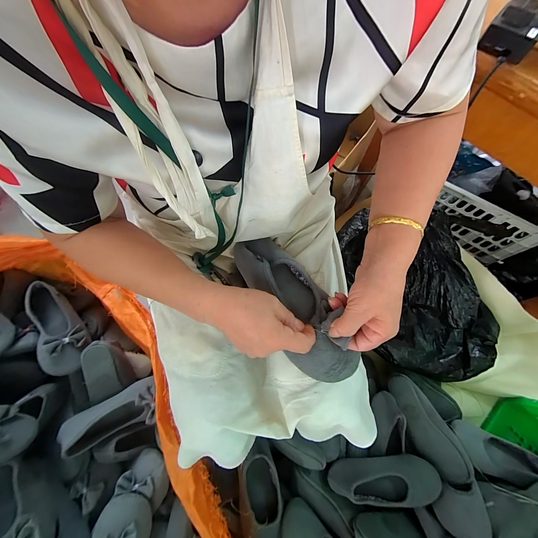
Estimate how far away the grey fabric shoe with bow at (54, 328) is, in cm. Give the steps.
Edge pixels: (42, 281), (66, 375)
Physical size across the line of sight ≈ 22.8 cm
Size in the image = √((66 - 42)² + (375 - 281)²) = 97 px
Focal length ≈ 240 px
Distance = focal length × physical size / size in the image = 240 × 22.8 / 97 = 56.4 cm
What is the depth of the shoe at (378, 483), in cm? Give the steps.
Edge pixels: (327, 481), (441, 481)
Physical size across the line of sight ≈ 25.5 cm
Size in the image = 441 - 327 = 114 px
Distance = focal length × physical size / size in the image = 240 × 25.5 / 114 = 53.7 cm
